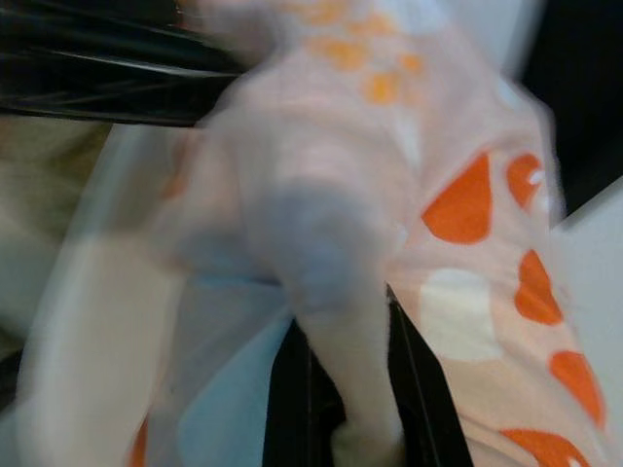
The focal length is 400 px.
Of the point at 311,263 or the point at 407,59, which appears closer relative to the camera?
the point at 311,263

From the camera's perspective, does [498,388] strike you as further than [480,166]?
No

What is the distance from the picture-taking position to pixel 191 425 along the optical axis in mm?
89

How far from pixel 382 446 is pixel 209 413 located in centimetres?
4.4

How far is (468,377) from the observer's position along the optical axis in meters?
0.097

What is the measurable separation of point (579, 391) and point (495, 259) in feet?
0.140

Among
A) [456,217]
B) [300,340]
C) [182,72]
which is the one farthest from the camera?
[456,217]

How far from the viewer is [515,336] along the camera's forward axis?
0.110m

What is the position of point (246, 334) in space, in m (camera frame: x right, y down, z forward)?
(-0.015, 0.024, 0.088)

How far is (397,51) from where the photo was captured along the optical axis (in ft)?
0.404

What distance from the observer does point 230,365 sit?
0.088 m

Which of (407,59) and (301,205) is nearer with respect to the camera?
(301,205)

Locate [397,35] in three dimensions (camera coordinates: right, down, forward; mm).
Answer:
(28, -63, 127)

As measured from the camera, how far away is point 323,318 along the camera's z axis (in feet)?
0.216

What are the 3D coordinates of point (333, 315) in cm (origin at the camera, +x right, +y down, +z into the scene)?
(0.4, 1.4, 6.5)

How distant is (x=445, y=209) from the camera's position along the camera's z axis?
0.403 feet

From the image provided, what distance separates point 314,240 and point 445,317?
5.6 cm

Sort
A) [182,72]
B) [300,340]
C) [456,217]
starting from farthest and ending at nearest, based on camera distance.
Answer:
[456,217], [182,72], [300,340]

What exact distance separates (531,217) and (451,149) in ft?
0.134

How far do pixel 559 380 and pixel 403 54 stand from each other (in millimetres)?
107

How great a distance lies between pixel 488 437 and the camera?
0.091 meters

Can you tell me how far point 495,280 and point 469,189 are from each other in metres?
0.031

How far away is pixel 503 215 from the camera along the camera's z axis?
0.132 meters
